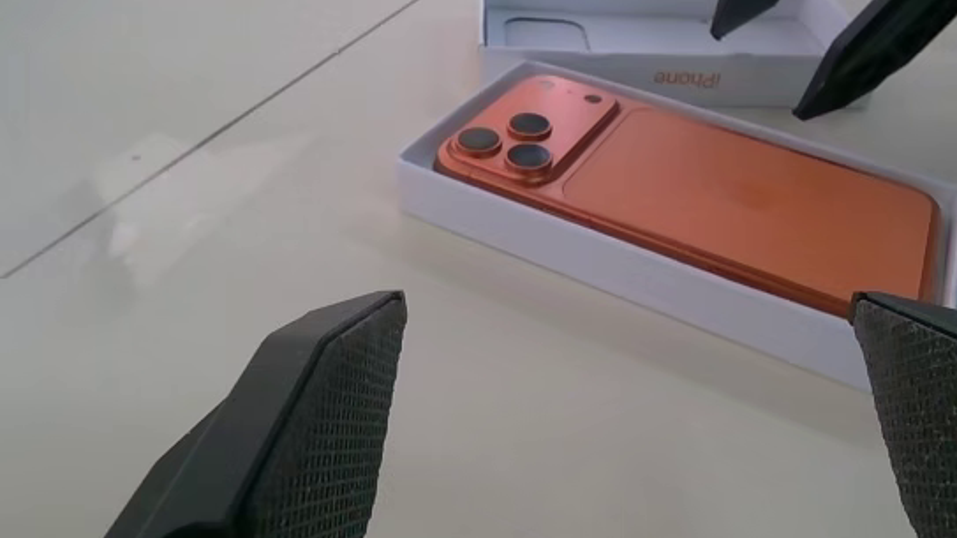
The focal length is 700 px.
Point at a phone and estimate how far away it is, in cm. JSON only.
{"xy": [813, 231], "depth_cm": 20.9}
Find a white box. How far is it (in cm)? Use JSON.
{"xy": [813, 339], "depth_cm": 19.0}
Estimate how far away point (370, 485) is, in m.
0.09
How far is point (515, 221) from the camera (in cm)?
21.6
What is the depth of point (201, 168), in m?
0.25
